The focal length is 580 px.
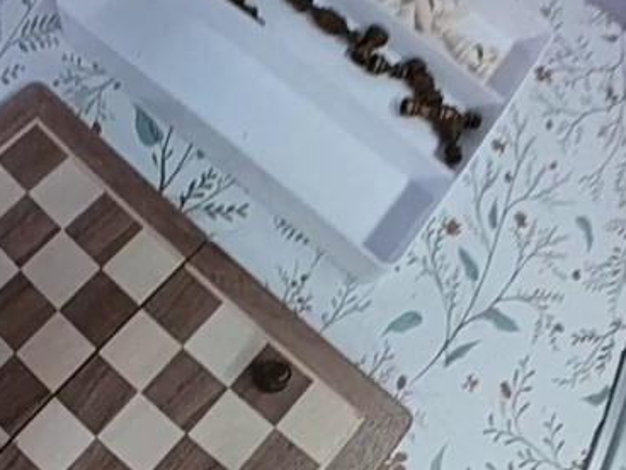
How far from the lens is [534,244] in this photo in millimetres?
378

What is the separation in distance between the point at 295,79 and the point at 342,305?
0.482ft

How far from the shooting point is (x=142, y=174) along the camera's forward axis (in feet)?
0.986

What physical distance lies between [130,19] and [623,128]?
0.405 metres

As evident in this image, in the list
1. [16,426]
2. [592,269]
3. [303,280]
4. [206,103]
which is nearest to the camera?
[16,426]

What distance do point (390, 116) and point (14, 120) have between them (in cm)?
23.7

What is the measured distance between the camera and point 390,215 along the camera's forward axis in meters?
0.355

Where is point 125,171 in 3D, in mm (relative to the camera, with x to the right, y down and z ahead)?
(-100, -34, 298)

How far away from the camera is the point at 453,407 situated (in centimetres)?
32.3

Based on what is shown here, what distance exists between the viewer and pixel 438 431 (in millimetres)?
316

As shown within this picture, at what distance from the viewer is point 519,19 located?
0.428 meters

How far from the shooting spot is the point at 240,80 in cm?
36.4

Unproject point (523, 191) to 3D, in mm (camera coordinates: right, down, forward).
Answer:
(149, -30, 392)

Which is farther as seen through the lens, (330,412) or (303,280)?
(303,280)

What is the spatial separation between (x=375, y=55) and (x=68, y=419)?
0.300 m

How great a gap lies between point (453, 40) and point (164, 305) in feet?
0.945

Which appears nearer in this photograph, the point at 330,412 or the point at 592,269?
the point at 330,412

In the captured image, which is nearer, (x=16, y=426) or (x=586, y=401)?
(x=16, y=426)

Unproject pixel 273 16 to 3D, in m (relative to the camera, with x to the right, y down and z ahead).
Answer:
(-0.027, -0.154, 0.389)

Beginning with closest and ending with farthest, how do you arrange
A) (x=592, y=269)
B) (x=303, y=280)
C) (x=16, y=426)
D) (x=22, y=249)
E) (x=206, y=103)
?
(x=16, y=426) → (x=22, y=249) → (x=303, y=280) → (x=206, y=103) → (x=592, y=269)

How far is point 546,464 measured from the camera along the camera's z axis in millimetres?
324

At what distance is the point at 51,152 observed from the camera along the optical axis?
29.2 centimetres

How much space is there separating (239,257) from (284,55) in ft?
0.434
